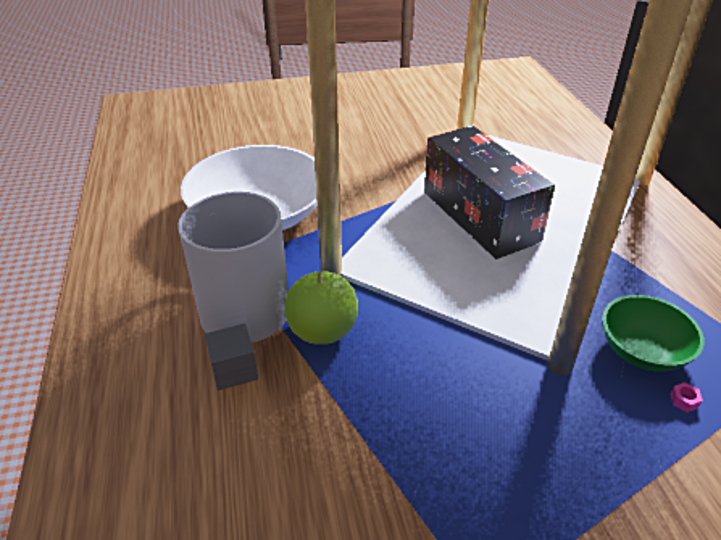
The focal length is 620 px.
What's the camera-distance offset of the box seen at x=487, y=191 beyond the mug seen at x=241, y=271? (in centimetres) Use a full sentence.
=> The offset in depth of the box seen at x=487, y=191 relative to the mug seen at x=241, y=271 is 10.3 cm.
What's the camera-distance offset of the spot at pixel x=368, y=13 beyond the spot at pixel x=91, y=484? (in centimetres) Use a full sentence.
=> The offset in depth of the spot at pixel x=368, y=13 relative to the spot at pixel x=91, y=484 is 126.1 cm.
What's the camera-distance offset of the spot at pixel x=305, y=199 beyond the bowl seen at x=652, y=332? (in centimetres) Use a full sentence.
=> The offset in depth of the spot at pixel x=305, y=199 relative to the bowl seen at x=652, y=332 is 14.6 cm.
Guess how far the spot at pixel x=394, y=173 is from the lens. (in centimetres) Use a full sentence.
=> Looking through the camera, the spot at pixel x=394, y=173 is about 76.7 cm away.
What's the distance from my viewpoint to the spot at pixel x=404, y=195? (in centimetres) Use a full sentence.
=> The distance between the camera and the spot at pixel x=404, y=195 comes out to 71.8 cm.
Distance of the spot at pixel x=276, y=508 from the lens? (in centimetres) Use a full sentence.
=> The distance between the lens and the spot at pixel x=276, y=508 is 44.2 cm.
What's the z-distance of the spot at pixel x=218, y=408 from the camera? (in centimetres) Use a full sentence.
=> Along the camera's viewing axis, the spot at pixel x=218, y=408 is 50.5 cm out.
